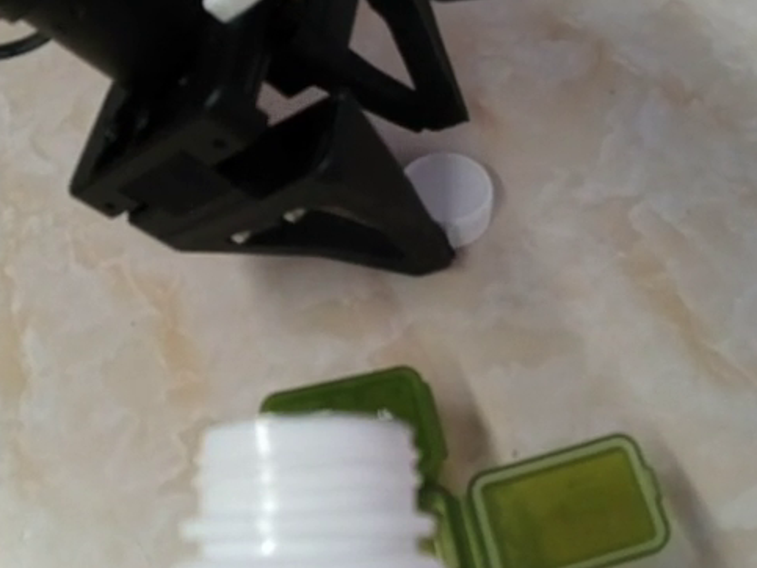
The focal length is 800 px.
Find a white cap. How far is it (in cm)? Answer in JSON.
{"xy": [453, 184], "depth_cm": 24.5}
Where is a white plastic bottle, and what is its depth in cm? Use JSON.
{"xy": [307, 496], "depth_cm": 8.2}
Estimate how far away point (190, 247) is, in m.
0.20
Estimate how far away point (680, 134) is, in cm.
26.1
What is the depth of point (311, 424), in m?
0.09
